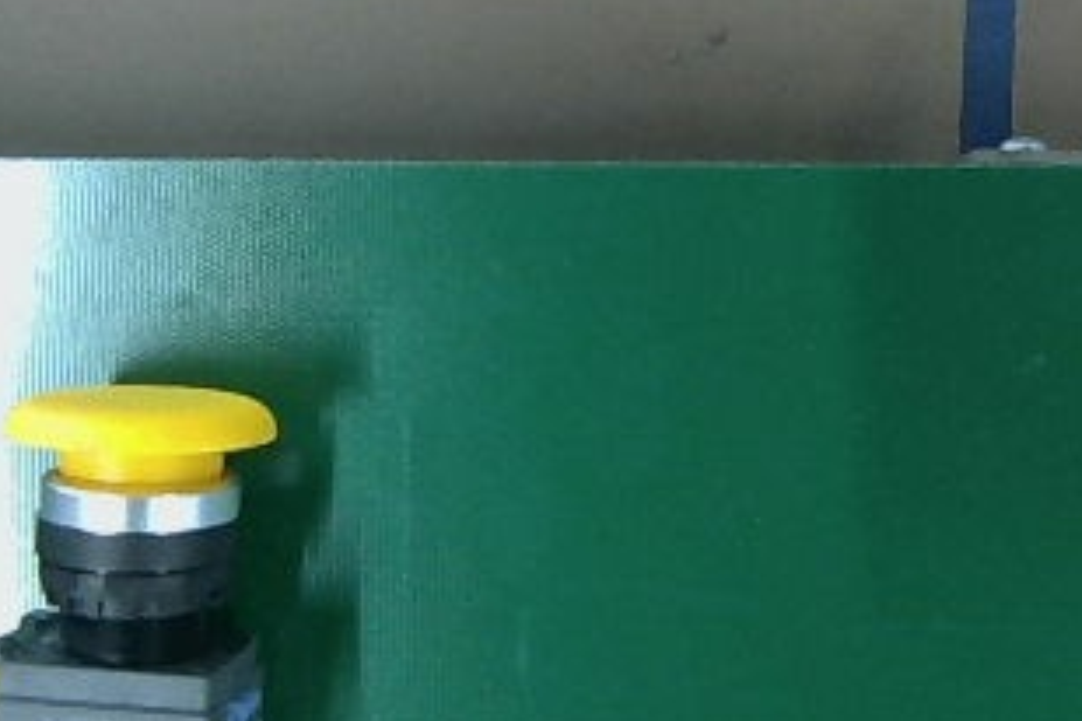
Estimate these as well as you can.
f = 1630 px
Check the length of the yellow cap. No need to be exact. -> 0.04 m
